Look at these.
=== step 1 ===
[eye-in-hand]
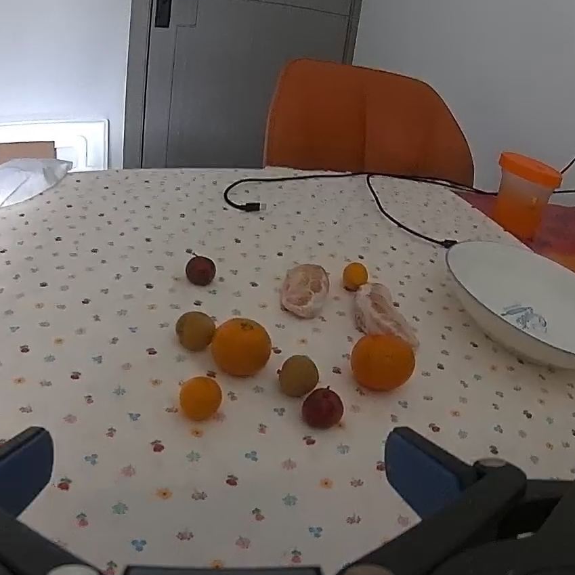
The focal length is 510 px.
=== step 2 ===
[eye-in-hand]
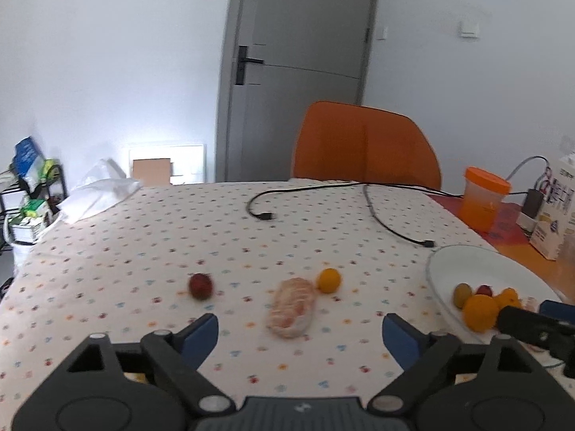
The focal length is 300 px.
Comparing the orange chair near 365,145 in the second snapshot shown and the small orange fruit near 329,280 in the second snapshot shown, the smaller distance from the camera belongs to the small orange fruit.
